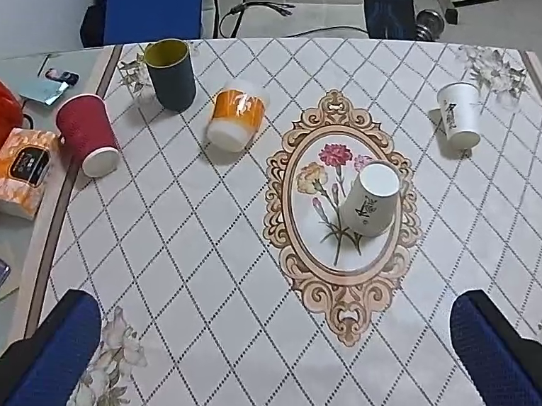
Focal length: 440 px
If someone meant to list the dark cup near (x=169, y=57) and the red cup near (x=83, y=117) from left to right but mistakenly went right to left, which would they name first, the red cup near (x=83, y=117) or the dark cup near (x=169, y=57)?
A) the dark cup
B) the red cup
A)
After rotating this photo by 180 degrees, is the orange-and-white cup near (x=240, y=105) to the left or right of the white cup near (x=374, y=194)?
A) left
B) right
B)
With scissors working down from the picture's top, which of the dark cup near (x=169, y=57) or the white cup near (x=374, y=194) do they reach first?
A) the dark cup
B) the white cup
A)
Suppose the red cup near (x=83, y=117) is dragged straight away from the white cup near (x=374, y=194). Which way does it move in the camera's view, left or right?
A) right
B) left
B)
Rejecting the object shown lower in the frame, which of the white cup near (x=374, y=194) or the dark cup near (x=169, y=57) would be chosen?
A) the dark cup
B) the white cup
A)
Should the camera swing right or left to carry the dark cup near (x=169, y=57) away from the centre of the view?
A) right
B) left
A)
